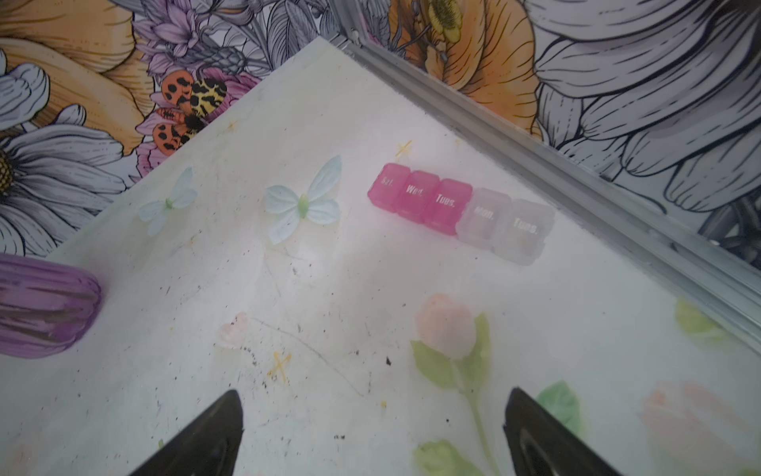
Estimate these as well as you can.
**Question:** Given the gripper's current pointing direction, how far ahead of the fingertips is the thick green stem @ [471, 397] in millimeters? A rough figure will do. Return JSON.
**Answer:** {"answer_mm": 53}

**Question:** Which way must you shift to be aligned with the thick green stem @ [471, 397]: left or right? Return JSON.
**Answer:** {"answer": "right"}

